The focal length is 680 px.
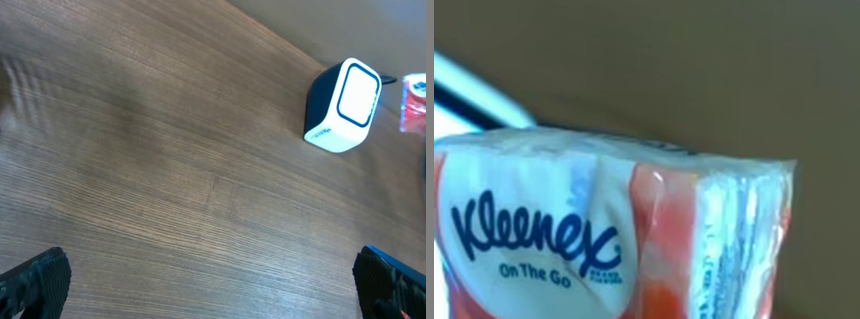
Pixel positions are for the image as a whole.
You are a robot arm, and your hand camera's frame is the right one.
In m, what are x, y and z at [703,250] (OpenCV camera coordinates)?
(0.007, 0.011, 0.080)

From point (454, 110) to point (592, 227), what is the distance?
0.378 feet

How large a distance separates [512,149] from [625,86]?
0.192m

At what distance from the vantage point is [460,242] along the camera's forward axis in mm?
99

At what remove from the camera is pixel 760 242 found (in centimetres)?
9.2

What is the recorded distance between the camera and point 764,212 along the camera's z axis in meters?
0.092

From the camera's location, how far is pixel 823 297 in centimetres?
38.6

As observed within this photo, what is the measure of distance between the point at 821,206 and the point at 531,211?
0.249 m

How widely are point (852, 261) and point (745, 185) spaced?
0.285 meters

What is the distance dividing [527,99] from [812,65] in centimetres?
12.4

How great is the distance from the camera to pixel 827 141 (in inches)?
11.19

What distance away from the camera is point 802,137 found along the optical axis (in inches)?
11.23

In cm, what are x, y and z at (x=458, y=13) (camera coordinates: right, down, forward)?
(-7.4, -5.7, 27.2)

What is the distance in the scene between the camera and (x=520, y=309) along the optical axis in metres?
0.097

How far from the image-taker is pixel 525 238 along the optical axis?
0.304 ft

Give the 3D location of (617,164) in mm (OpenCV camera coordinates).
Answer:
(-4, 1, 85)

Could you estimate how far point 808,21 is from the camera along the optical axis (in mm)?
237

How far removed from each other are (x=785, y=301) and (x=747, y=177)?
32.8 cm
